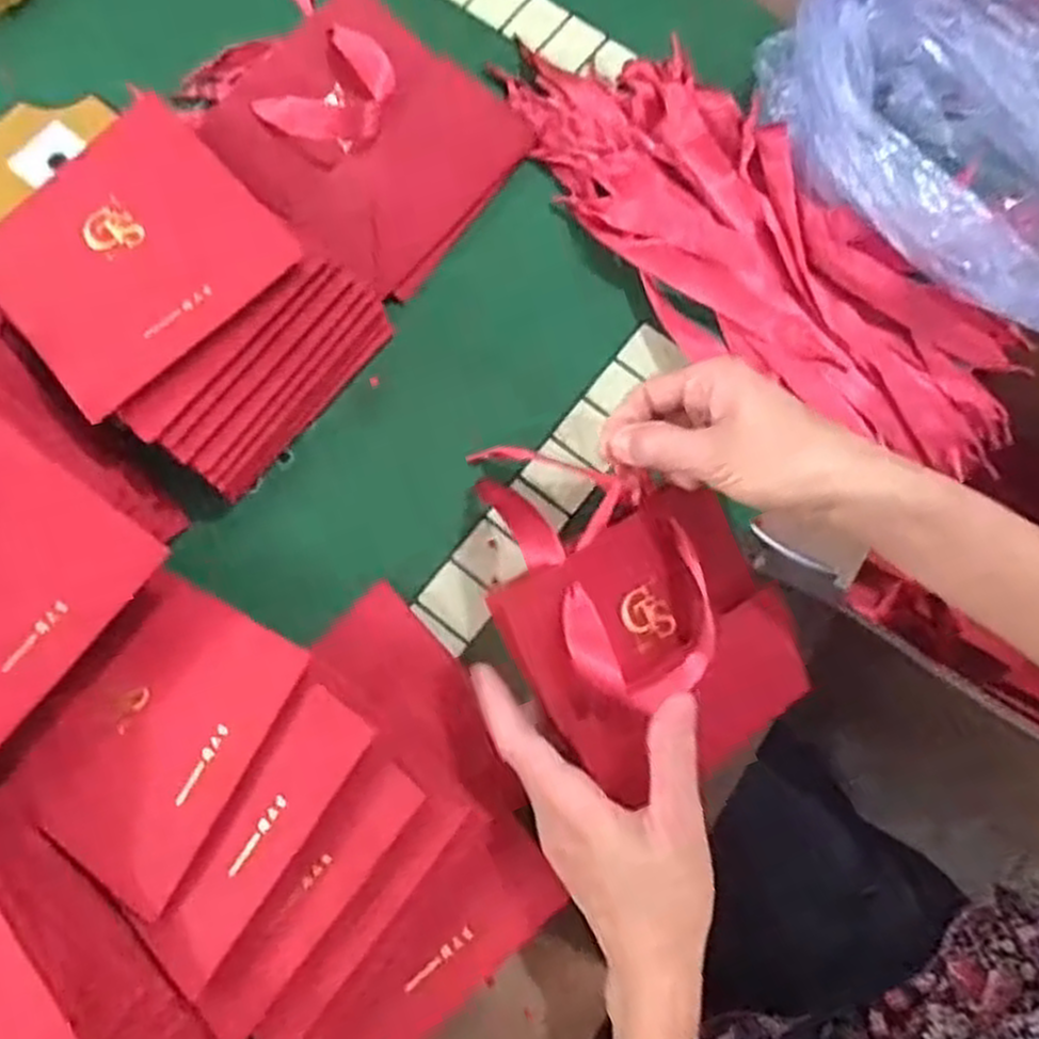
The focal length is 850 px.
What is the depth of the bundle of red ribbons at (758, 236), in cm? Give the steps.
Opposite edges: (527, 54), (995, 450)
Real size: about 37.0 cm
Size in pixels = sqrt((995 - 527)^2 + (450 - 54)^2) = 613 px
Distance from the camera = focal length * real size / size in pixels = 850 * 37.0 / 613 = 51.3 cm
